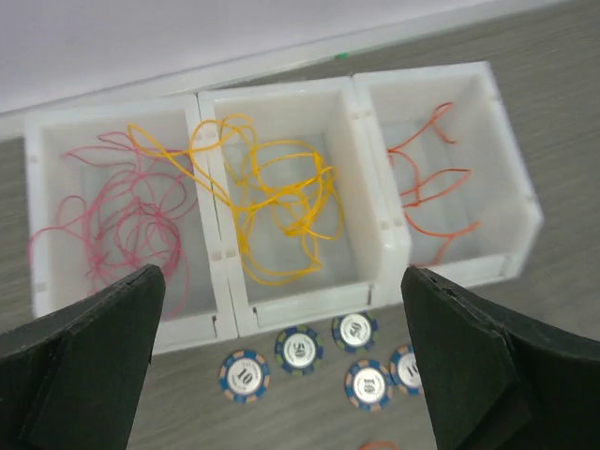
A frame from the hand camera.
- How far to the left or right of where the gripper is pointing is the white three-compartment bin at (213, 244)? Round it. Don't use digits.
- left five centimetres
